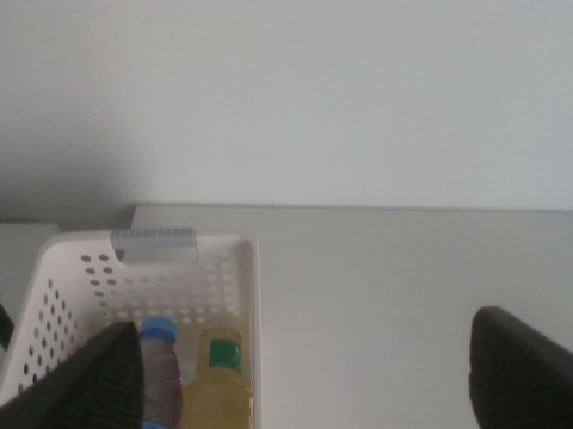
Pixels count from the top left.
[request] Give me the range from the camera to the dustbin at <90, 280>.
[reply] 511 mm
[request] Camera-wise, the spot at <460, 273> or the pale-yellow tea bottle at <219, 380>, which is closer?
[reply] The pale-yellow tea bottle at <219, 380>
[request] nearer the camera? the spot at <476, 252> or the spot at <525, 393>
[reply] The spot at <525, 393>
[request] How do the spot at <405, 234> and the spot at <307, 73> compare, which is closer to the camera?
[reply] The spot at <307, 73>
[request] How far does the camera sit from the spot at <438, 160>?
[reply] 628 mm
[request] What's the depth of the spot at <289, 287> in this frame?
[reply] 611 mm
